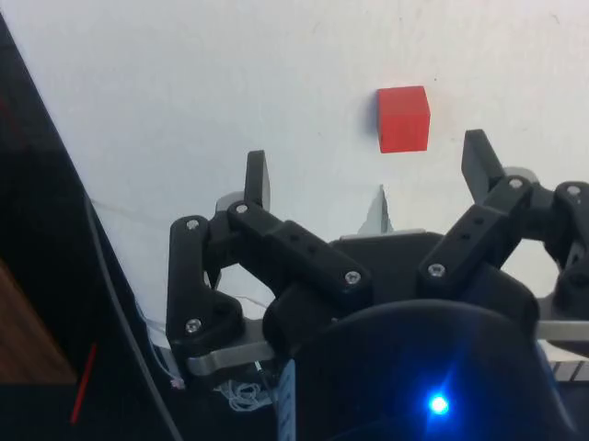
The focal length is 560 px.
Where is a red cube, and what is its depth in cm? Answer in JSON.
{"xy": [402, 119], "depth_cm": 56.2}
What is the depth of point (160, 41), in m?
0.567
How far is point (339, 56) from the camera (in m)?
0.571
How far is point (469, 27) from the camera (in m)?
0.545
